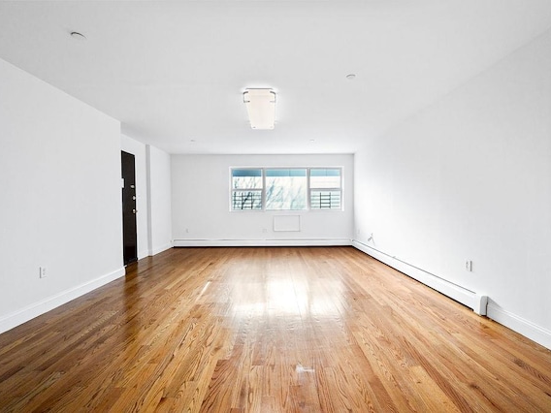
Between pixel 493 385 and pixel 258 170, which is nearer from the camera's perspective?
pixel 493 385

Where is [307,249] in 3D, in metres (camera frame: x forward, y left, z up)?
(6.91, -0.76, -1.02)

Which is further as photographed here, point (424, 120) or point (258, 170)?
point (258, 170)

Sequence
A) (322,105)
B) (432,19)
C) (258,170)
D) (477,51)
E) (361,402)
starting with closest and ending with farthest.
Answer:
(361,402) → (432,19) → (477,51) → (322,105) → (258,170)

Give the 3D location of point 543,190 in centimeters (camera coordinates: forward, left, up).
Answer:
(223, -203, 12)

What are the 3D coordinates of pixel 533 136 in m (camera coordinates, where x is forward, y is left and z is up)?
(2.31, -2.02, 0.55)

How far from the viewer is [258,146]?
255 inches

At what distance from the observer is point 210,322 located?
2.62 m

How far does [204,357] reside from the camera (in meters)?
2.01

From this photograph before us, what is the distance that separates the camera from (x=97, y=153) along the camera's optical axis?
151 inches

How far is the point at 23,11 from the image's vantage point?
1.91 meters

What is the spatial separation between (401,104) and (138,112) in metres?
3.47

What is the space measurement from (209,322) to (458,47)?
10.3 ft

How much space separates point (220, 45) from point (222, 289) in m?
2.68

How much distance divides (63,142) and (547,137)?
14.7 ft

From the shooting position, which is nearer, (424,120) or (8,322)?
(8,322)

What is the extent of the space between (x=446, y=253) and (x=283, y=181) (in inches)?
185

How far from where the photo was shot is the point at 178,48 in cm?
237

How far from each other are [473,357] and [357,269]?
279cm

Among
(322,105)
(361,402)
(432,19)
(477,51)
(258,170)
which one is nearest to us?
(361,402)

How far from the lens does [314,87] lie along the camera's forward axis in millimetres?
3178

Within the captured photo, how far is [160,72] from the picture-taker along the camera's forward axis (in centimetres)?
278

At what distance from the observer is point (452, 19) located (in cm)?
203
